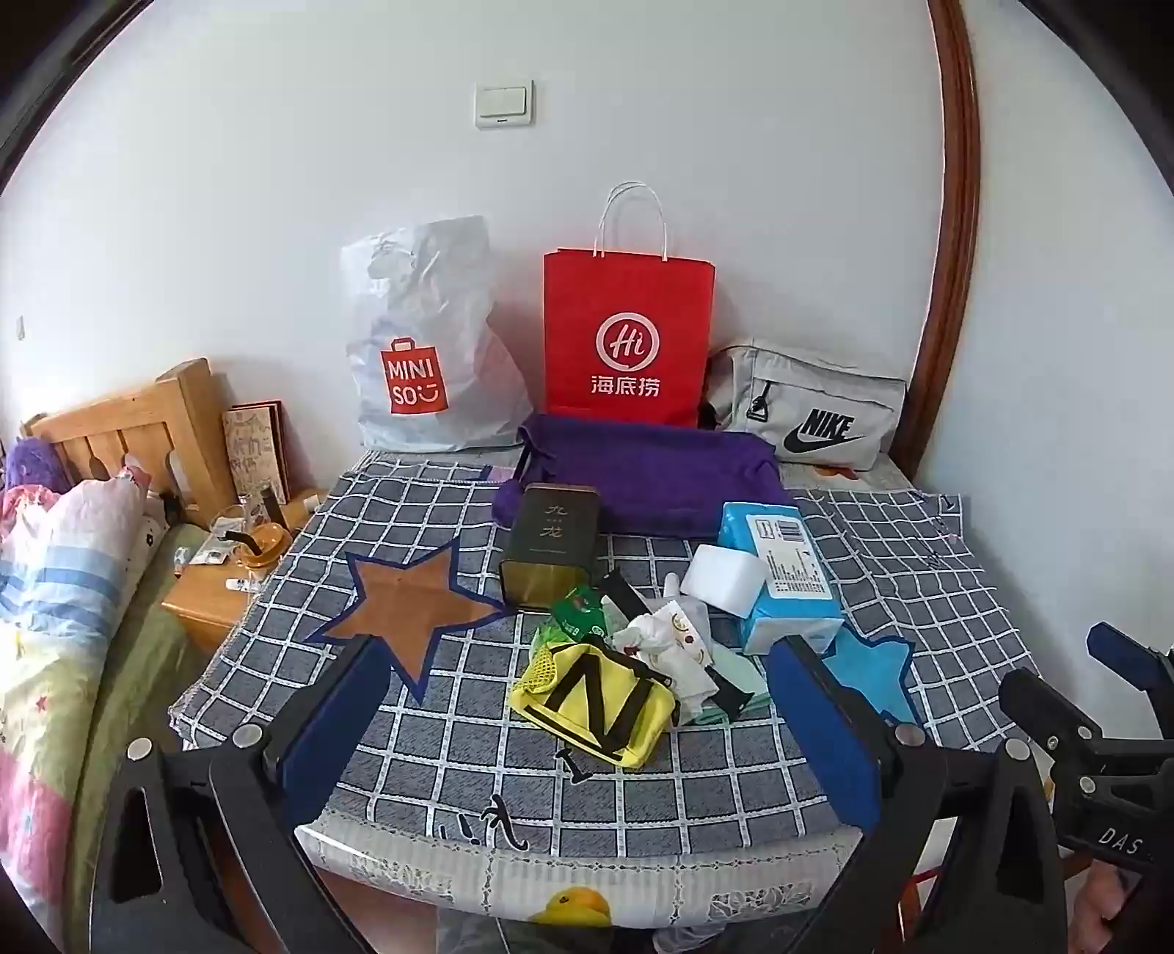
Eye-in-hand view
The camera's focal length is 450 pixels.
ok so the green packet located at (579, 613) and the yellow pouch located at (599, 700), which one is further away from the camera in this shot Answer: The green packet.
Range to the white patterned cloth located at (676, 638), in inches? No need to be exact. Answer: Approximately 13 inches.
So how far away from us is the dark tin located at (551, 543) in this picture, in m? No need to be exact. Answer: Approximately 0.39 metres.
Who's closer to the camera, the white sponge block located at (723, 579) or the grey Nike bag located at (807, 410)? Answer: The white sponge block.
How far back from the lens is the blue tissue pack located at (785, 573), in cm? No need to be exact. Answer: Approximately 37 centimetres.
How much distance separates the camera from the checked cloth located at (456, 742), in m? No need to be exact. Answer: Approximately 0.30 metres.
